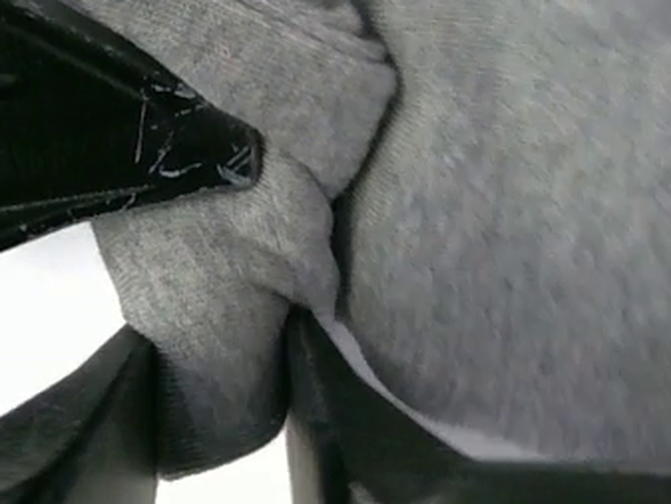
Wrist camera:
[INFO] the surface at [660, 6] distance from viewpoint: 10.1 cm
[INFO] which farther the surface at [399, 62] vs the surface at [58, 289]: the surface at [58, 289]
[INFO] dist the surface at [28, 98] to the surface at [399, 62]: 5.4 cm
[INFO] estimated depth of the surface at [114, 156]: 10.8 cm
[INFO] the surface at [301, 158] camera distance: 11.9 cm
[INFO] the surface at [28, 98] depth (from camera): 9.9 cm
